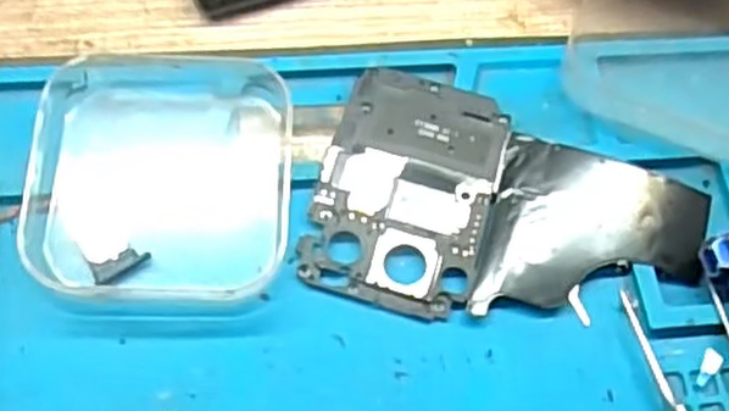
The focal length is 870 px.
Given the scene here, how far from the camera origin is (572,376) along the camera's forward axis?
21.4cm

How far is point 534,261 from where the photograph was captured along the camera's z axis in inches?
8.71

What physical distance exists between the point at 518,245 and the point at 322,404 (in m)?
0.063

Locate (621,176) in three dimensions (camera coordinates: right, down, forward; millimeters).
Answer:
(68, -8, 231)

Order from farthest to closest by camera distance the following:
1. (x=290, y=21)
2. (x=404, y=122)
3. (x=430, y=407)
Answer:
(x=290, y=21), (x=404, y=122), (x=430, y=407)

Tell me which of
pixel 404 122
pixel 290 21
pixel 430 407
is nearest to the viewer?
pixel 430 407

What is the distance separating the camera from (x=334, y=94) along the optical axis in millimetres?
247

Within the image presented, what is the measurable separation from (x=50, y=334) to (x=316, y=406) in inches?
2.57

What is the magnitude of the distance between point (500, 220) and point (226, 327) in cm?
7.4

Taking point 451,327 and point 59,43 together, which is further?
point 59,43

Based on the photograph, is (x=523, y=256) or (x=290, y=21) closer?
(x=523, y=256)

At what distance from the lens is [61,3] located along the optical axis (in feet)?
0.867

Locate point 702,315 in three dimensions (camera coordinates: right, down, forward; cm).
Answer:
(8.5, 2.7, 21.8)

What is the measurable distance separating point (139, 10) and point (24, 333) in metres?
0.105

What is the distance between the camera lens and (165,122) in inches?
9.26

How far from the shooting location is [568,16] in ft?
0.889

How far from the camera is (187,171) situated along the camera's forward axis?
0.756 ft

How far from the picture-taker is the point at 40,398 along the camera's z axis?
20.5 centimetres

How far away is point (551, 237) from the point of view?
0.224 metres

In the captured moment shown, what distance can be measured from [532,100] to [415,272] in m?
0.064

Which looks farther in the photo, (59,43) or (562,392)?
(59,43)

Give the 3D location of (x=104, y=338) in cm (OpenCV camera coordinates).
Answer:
(-6.2, 3.1, 21.1)
